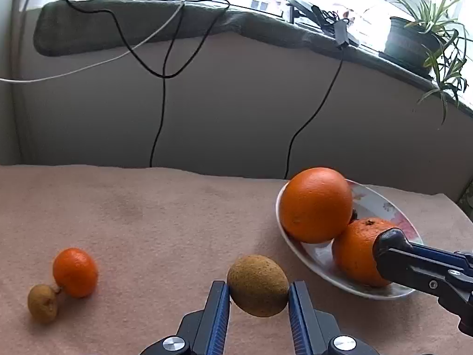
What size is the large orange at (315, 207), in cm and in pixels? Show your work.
Actual size ≈ 6.6 cm
Edge pixels: (315, 167), (315, 243)
Size in the image = 243 − 167 = 76 px
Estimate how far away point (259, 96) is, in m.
0.431
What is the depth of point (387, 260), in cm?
15.6
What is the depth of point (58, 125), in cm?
36.8
